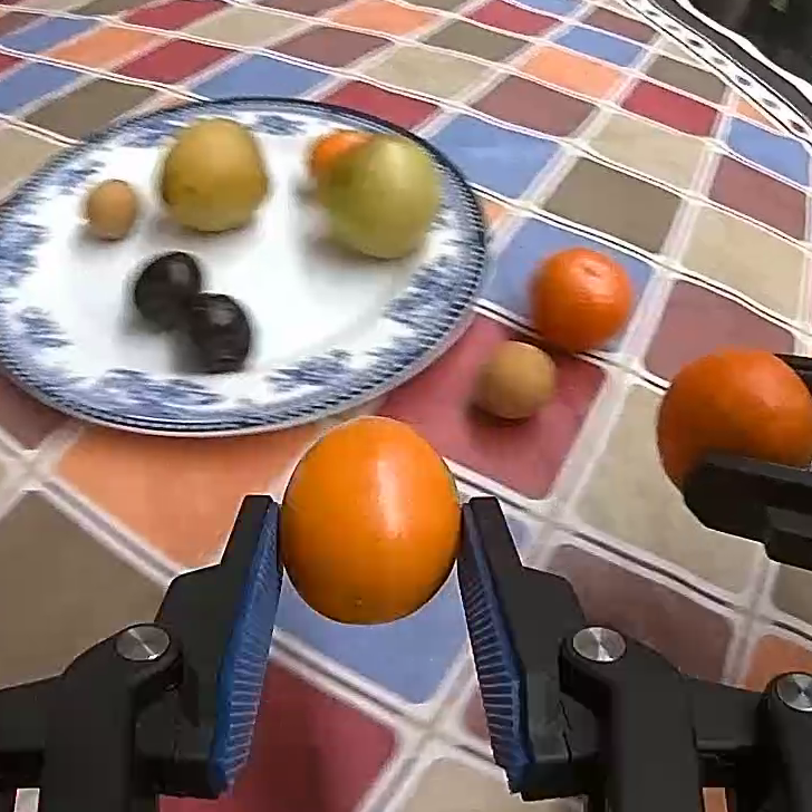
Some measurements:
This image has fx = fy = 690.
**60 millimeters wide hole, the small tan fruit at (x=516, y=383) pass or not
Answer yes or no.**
Yes.

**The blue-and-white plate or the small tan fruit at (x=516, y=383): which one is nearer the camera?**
small tan fruit

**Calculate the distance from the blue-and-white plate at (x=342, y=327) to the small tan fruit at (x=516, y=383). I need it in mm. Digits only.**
70

